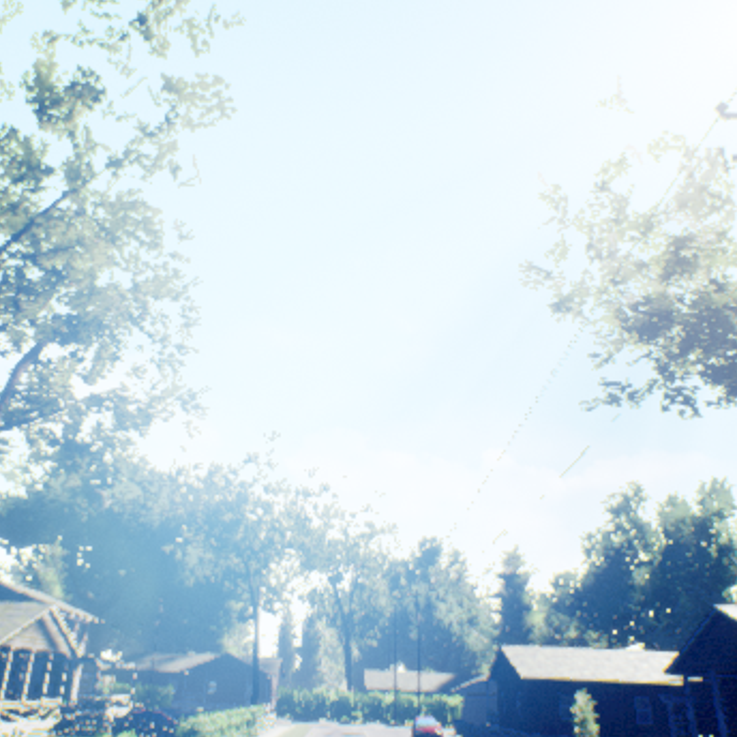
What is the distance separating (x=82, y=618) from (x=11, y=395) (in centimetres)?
4766

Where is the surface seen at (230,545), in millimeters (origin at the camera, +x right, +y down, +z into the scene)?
(-13491, 16909, 65313)

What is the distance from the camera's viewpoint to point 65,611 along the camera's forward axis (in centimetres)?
5352

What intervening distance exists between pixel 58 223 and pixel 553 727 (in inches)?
1786

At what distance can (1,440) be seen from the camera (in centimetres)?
7109

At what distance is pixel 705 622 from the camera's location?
28.1 meters

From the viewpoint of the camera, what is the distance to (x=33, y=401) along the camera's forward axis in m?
19.2

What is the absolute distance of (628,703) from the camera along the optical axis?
156 feet

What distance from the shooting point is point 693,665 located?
98.8 ft

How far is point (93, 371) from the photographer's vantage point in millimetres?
23667

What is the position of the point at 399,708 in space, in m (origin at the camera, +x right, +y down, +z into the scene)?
(3.09, 37.24, 76.28)

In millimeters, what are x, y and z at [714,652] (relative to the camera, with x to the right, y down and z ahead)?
(13652, 11288, 28435)

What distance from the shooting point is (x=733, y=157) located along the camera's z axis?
1076 centimetres

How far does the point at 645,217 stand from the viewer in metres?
19.9

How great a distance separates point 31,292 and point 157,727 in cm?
2934
